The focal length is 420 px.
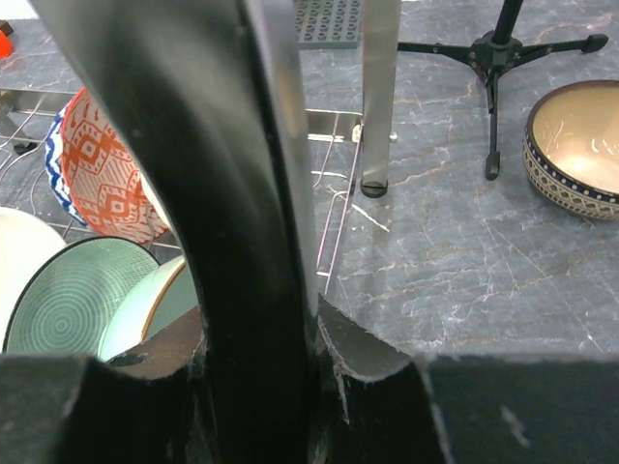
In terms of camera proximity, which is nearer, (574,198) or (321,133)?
(574,198)

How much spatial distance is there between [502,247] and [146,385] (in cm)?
33.2

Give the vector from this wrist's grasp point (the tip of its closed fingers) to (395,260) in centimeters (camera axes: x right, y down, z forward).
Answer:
(8.1, 0.5, 18.3)

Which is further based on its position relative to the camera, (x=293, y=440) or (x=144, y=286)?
(x=144, y=286)

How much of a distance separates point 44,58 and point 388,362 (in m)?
0.64

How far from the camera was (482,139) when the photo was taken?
39.1 centimetres

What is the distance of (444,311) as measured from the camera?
30.7cm

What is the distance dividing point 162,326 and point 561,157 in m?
0.33

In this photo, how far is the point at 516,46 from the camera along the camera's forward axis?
0.40m

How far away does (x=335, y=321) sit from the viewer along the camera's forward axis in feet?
0.32

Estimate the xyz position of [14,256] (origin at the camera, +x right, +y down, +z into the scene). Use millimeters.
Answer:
(-204, 17, 269)

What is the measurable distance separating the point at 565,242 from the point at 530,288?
51 millimetres

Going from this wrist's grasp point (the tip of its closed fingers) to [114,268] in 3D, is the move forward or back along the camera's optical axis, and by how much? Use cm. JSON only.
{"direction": "forward", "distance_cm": 8.2}

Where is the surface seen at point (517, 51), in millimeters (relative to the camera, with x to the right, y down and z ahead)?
(191, -167, 404)

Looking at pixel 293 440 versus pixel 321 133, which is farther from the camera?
pixel 321 133

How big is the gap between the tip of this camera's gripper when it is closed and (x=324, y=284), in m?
0.18

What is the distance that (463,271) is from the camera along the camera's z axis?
1.061ft

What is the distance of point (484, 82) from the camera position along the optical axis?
42.0cm

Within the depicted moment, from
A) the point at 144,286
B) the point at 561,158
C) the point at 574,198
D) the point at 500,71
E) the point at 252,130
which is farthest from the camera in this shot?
the point at 500,71

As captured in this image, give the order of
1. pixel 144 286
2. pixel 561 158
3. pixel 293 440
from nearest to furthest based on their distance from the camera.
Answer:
pixel 293 440, pixel 144 286, pixel 561 158

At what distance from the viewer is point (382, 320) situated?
0.31 metres

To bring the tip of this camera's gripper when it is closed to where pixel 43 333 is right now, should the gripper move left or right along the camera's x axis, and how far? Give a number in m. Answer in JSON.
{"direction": "left", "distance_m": 0.119}

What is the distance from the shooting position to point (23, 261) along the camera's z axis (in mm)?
270

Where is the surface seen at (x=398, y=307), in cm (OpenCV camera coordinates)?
(6.4, 5.5, 31.1)

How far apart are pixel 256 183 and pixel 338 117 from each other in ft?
1.17

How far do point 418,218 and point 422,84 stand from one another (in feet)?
0.54

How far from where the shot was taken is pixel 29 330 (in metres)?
0.20
